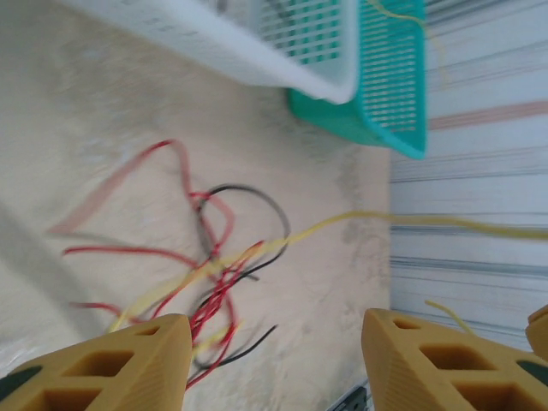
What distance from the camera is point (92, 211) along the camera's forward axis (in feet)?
0.728

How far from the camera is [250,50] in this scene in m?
0.192

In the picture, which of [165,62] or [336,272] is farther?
[336,272]

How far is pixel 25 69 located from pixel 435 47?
77.0 centimetres

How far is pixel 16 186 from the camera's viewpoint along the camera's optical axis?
0.189 metres

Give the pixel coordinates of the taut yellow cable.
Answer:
[342,218]

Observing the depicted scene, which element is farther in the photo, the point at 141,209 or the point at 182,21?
the point at 141,209

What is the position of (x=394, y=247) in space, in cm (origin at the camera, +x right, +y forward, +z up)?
(27.8, 74.7, -9.8)

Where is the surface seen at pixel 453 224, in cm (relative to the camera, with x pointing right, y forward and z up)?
(37.5, 68.0, -4.4)

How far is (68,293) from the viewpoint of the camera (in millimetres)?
209

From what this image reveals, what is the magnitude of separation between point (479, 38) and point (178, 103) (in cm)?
68.2

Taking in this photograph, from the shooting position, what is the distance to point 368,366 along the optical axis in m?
0.090

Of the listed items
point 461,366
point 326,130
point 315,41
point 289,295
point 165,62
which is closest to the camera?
point 461,366

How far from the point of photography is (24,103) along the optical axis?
0.193 metres

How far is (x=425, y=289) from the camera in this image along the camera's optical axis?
0.703 meters

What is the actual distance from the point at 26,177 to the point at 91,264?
0.217 feet

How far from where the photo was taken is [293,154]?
1.353 feet

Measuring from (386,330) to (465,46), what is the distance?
31.39 inches
